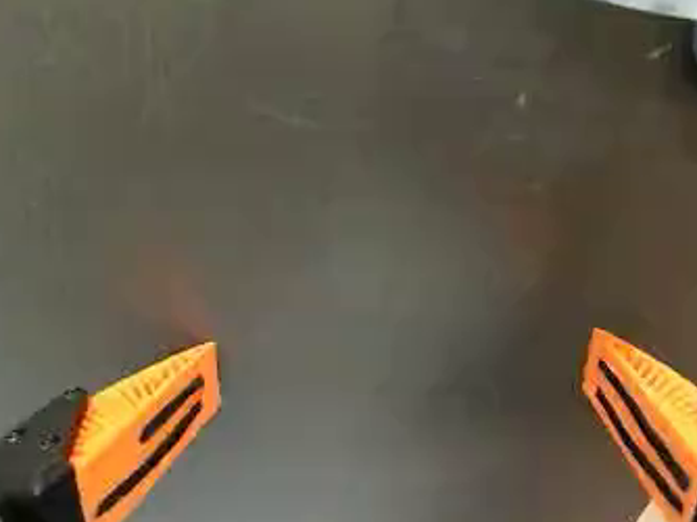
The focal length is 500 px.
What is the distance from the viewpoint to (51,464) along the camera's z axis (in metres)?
0.123

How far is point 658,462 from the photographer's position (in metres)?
0.132

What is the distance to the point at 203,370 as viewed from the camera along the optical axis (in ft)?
0.592

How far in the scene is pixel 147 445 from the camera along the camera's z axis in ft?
0.510

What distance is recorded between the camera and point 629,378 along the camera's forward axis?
0.147m

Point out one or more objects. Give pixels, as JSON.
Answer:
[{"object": "door", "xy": [226, 107]}]
